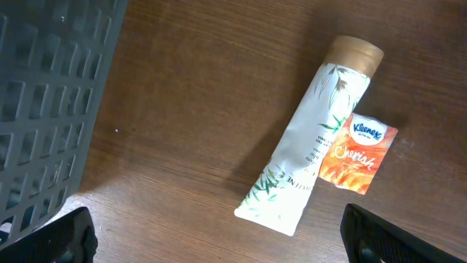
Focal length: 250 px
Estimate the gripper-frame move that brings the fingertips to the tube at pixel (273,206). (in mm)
57 millimetres right, 116 millimetres down, 131 millimetres forward
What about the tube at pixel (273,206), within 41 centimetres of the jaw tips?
Yes
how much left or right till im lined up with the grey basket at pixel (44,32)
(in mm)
120 millimetres left
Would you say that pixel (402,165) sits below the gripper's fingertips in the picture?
No
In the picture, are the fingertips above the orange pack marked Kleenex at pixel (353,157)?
No
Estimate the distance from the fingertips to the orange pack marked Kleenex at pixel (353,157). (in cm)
21.2 centimetres
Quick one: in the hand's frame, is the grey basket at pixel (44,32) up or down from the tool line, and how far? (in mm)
57 millimetres up
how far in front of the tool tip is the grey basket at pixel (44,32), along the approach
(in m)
0.115 metres
